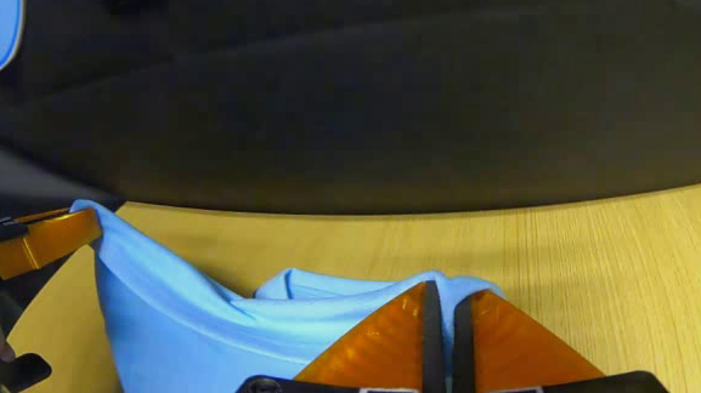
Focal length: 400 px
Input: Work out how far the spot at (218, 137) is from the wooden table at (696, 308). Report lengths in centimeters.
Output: Approximately 42.2 centimeters
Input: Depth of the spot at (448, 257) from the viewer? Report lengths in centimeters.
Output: Approximately 35.0 centimeters
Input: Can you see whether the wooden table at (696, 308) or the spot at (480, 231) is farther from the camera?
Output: The spot at (480, 231)
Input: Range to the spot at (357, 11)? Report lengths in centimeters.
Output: Approximately 20.2 centimeters
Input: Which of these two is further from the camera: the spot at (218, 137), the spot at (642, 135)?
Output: The spot at (218, 137)
